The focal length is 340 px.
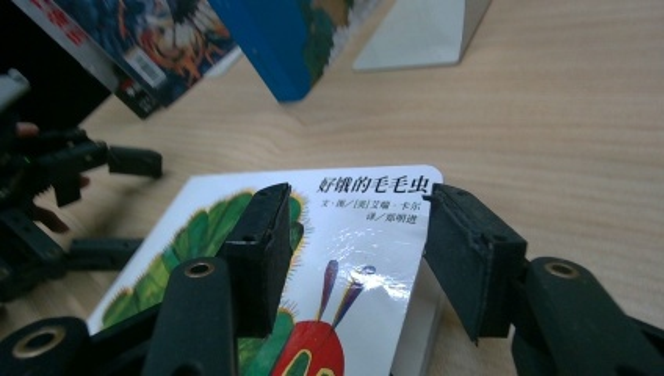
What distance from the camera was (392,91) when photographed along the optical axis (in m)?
0.221

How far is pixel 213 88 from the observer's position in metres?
0.362

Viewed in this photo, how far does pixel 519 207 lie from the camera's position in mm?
137

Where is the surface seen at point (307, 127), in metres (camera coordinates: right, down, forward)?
(-0.016, -0.042, 0.238)

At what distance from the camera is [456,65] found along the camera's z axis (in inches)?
8.23

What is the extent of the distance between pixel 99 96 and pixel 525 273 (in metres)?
0.669

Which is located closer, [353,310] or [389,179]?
[353,310]

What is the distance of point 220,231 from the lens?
18.3 cm

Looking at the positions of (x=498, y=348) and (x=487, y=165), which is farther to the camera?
(x=487, y=165)

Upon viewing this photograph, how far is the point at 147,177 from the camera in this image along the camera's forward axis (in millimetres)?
299

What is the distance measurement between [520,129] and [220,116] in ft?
0.811

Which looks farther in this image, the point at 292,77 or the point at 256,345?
the point at 292,77

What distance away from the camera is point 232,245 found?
72 mm

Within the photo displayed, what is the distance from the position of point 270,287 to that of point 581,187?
0.411ft

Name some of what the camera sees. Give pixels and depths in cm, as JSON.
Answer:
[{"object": "book", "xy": [368, 204], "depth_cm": 15.6}]

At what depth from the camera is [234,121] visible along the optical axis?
0.963ft

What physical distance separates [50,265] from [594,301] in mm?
250

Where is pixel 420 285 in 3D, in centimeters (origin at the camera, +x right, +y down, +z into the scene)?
(3.3, 3.7, 12.7)
